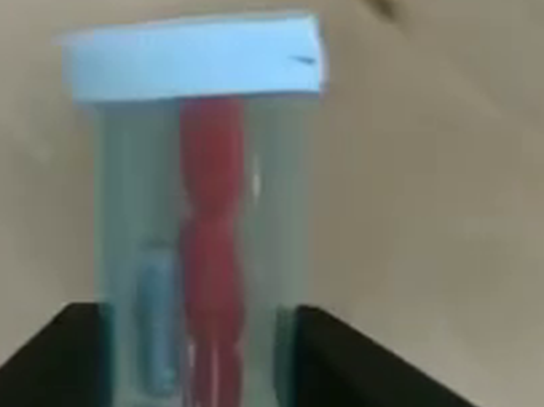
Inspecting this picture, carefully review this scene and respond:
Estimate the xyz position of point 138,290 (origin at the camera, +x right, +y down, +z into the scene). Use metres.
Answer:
(-0.017, 0.011, 0.105)

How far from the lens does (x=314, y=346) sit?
0.10 m

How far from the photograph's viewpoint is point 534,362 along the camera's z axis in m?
0.13

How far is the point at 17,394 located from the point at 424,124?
68 mm

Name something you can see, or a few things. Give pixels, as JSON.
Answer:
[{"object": "clear vial", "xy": [199, 199]}]

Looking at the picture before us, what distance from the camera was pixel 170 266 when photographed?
0.10m

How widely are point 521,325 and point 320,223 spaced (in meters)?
0.03

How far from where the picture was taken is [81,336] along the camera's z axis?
9.3 cm

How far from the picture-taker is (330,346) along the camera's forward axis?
95 millimetres

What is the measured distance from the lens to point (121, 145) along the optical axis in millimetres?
106

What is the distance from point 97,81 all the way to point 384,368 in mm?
45

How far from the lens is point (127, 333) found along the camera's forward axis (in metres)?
0.11

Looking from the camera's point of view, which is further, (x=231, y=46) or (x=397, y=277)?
(x=397, y=277)

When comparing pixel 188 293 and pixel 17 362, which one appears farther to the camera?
pixel 188 293

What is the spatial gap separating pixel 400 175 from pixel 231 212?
0.03 m

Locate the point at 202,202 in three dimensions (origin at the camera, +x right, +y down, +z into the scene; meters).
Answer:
(-0.009, 0.000, 0.104)

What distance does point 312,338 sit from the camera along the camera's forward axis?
0.319 feet

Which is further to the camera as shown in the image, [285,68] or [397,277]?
[397,277]
